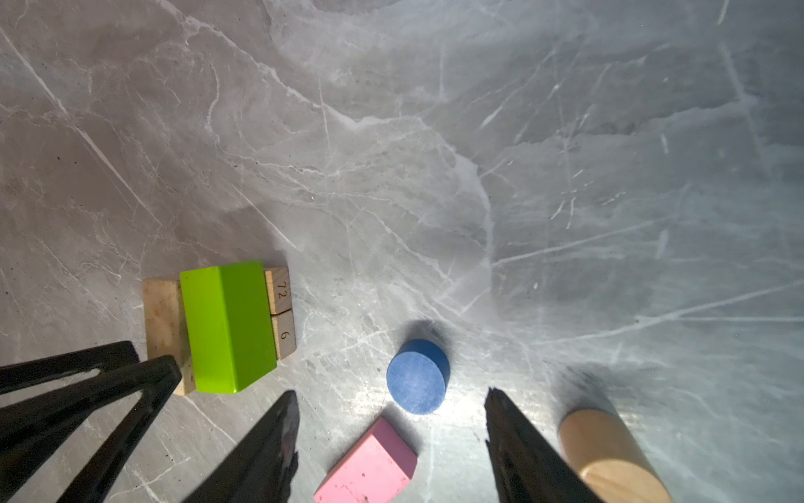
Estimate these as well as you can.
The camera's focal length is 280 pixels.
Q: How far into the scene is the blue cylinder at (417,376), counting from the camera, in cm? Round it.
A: It's about 14 cm away.
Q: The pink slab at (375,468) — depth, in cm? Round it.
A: 15 cm, roughly.
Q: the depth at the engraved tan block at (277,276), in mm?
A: It's 169 mm away.
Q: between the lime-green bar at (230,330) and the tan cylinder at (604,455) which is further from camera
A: Farther: the lime-green bar
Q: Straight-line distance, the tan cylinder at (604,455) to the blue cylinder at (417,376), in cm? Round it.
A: It comes to 7 cm.
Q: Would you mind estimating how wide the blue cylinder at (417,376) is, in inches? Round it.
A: roughly 1 in
